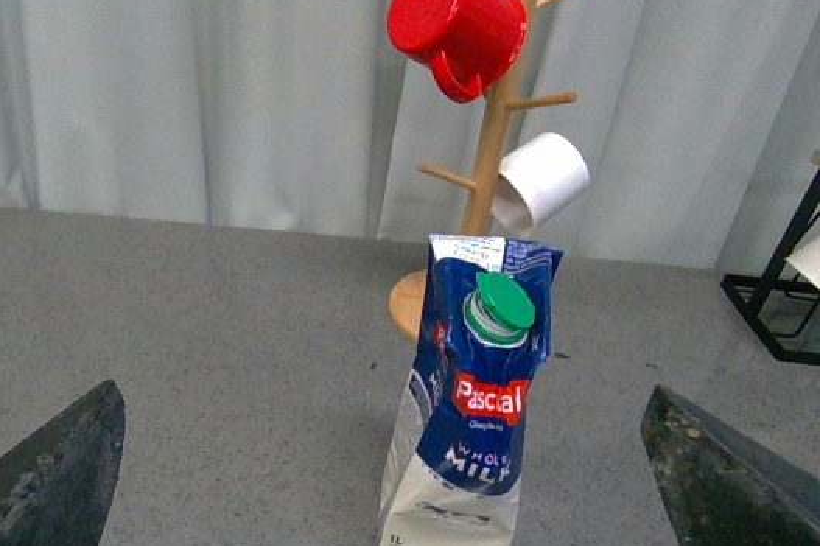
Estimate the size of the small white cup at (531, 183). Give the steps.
Real span ≈ 8.6 cm
Edge pixels: (493, 214), (576, 149)
Apparent span = √((576 - 493)² + (214 - 149)²) = 105 px
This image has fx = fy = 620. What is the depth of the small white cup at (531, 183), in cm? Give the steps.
Depth = focal length · real span / apparent span = 620 · 8.6 / 105 = 50.8 cm
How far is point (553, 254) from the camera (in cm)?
30.2
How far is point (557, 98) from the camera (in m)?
0.433
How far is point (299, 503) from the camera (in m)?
0.411
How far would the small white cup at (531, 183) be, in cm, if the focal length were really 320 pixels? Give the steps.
Depth = focal length · real span / apparent span = 320 · 8.6 / 105 = 26.2 cm
